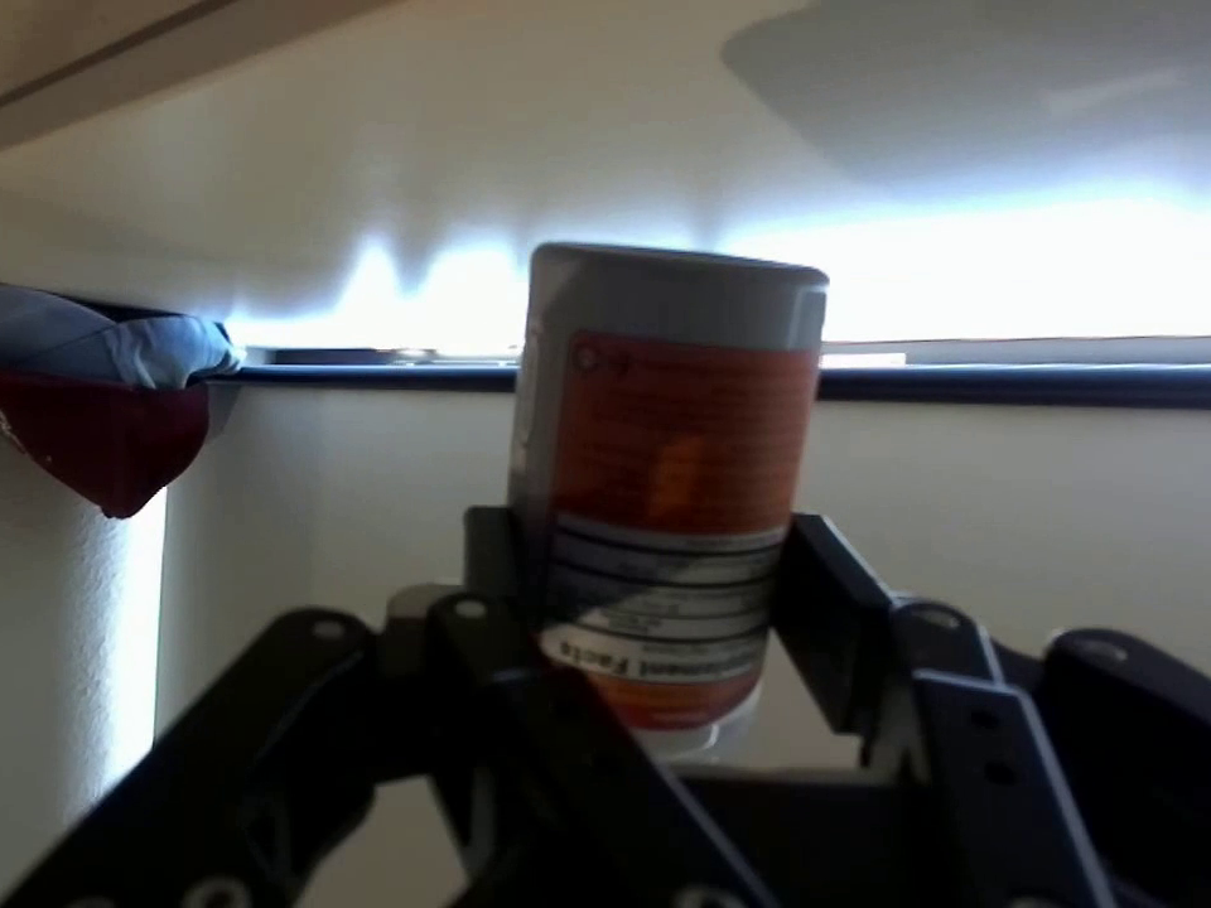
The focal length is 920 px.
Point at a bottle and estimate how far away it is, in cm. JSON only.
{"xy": [676, 429], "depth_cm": 14.2}
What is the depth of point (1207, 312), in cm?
41.2
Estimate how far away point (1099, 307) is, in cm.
42.1
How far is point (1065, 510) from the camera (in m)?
0.43
